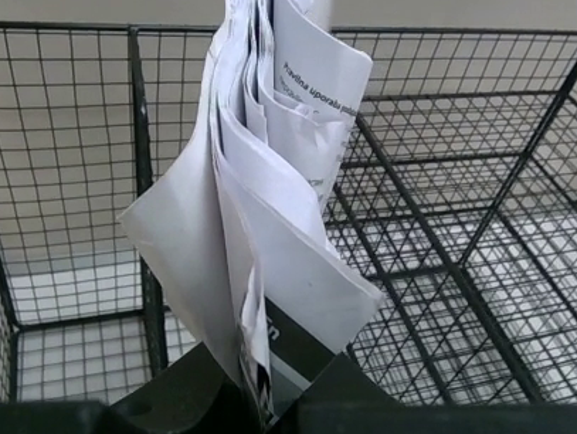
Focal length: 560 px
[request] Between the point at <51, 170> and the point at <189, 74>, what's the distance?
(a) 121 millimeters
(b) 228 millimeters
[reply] (a) 121 millimeters
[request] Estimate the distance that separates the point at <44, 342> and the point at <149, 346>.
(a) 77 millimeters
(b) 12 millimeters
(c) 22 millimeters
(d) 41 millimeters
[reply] (a) 77 millimeters
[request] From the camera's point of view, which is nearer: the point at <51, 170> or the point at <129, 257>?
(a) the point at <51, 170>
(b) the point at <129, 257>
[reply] (a) the point at <51, 170>
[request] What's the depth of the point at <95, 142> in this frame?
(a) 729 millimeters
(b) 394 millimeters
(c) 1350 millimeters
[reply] (b) 394 millimeters
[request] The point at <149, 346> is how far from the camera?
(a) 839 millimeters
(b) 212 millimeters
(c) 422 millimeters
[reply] (c) 422 millimeters
